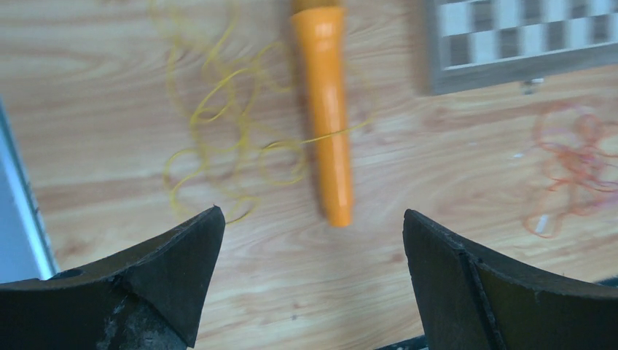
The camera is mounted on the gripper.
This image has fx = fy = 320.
Q1. Find the depth of pixel (37, 218). Measure in inches. Digits only.
A1. 11.4

Q2. How far does the cylinder lie from the point of view of this shot? Measure in inches. Digits only. (Use "skip" if it's out of view.)
A2. 11.6

Q3. Nearer to camera: pixel (401, 122), or pixel (146, 112)?
A3. pixel (146, 112)

